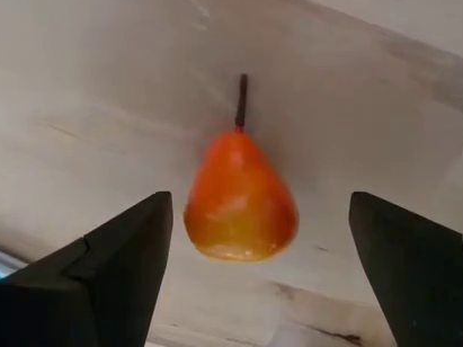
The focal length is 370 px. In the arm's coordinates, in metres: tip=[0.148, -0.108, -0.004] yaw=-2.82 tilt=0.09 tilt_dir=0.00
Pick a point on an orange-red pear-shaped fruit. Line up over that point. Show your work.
Orange-red pear-shaped fruit: at (239, 203)
Spot straight below the gripper: (264, 211)
Gap right in the image: about -0.006 m
Gap up in the image: about 0.010 m
Image right, in the arm's axes = (cos(yaw), sin(yaw)) = (cos(-2.82), sin(-2.82)) = (-0.949, -0.316)
Image up, in the arm's axes = (-sin(yaw), cos(yaw)) = (0.316, -0.949)
Move = gap right * image right + gap up * image up = -0.006 * (-0.949, -0.316) + 0.010 * (0.316, -0.949) = (0.009, -0.008) m
Goal = tip + move = (0.148, -0.108) + (0.009, -0.008) = (0.157, -0.116) m
Length of the move = sqrt(0.009^2 + (-0.008)^2) = 0.012 m
Lined up before the move (within 0.02 m)? 0.012 < 0.02, so yes
